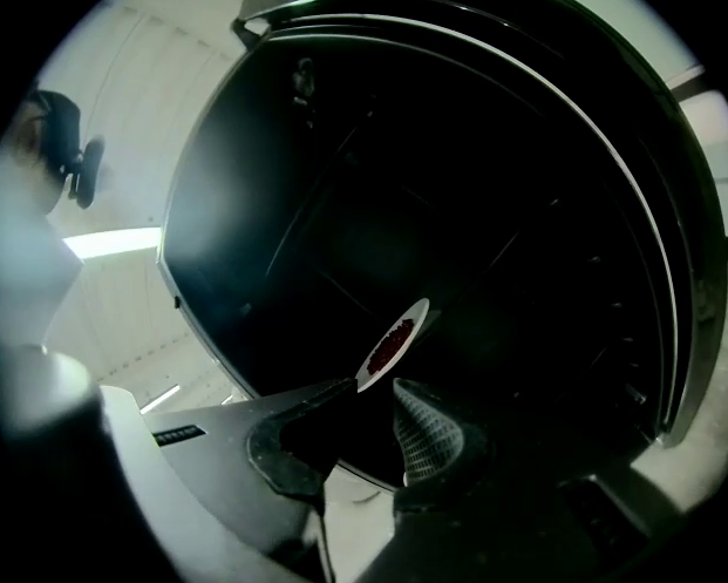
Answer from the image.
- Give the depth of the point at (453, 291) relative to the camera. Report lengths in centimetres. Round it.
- It's roughly 39 centimeters from the lens.
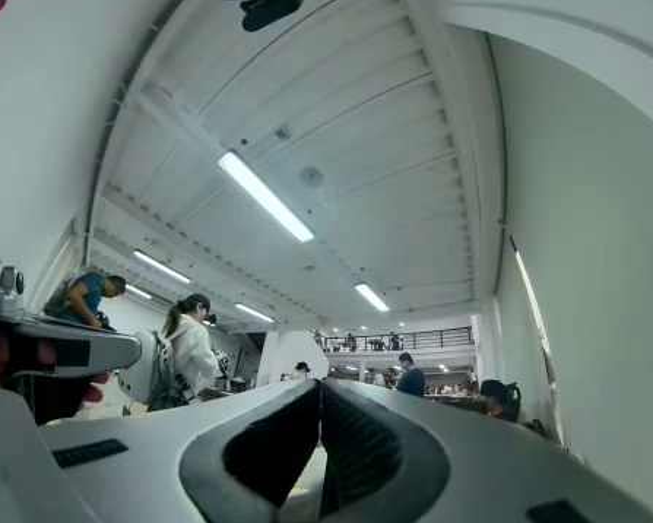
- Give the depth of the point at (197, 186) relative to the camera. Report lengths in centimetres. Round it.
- It's roughly 266 centimeters from the lens.
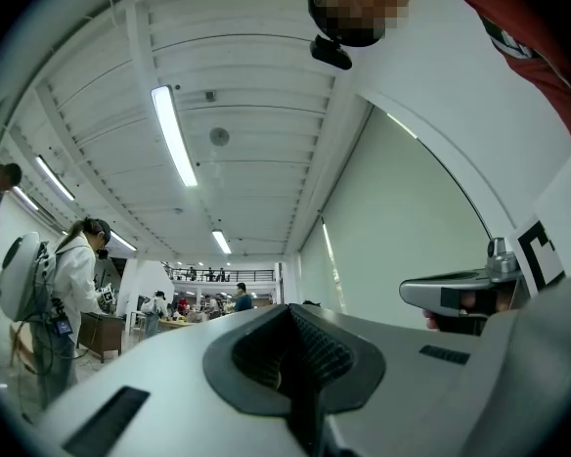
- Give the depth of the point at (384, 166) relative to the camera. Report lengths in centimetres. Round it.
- It's roughly 134 centimeters from the lens.
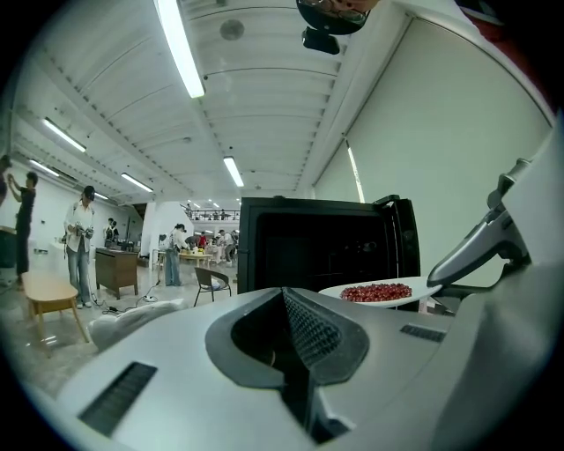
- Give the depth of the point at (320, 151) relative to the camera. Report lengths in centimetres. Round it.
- It's roughly 244 centimeters from the lens.
